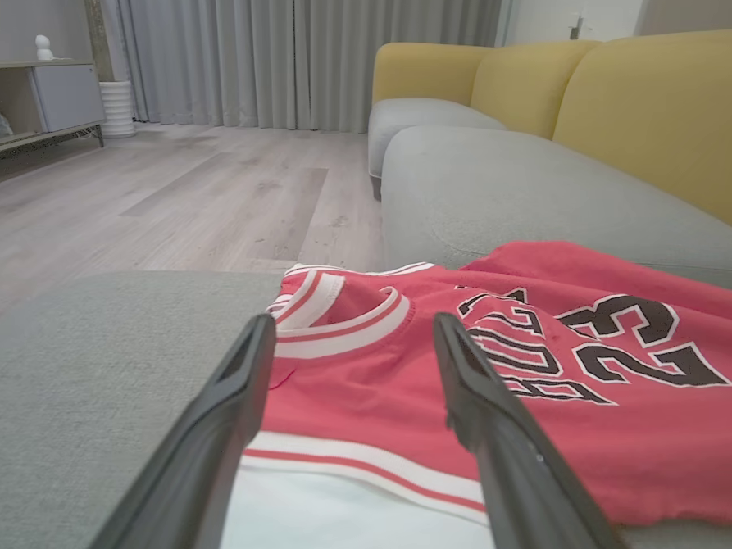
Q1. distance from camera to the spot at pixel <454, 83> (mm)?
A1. roughly 2526 mm

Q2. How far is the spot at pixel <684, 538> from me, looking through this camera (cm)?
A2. roughly 16.0 cm

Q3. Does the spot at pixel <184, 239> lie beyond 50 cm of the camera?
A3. yes

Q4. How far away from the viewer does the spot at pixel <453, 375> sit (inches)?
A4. roughly 3.5 in

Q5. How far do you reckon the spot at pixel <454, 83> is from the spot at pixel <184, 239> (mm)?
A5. roughly 1975 mm

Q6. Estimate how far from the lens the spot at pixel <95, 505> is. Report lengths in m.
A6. roughly 0.161 m

